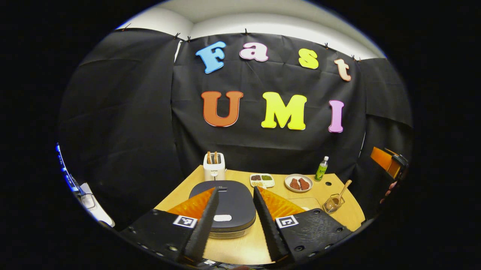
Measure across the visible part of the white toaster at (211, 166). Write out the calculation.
True size: about 11.0 cm
Edges: (203, 167), (225, 166)
Size in the image = sqrt((225 - 203)^2 + (167 - 166)^2) = 22 px
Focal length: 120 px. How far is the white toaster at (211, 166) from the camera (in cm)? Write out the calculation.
Depth = focal length * true size / size in the image = 120 * 11.0 / 22 = 60.0 cm
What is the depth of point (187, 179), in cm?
63.4
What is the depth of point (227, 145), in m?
0.867
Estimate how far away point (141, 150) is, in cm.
58.9
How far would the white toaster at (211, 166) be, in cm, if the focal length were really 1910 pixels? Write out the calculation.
Depth = focal length * true size / size in the image = 1910 * 11.0 / 22 = 955.0 cm
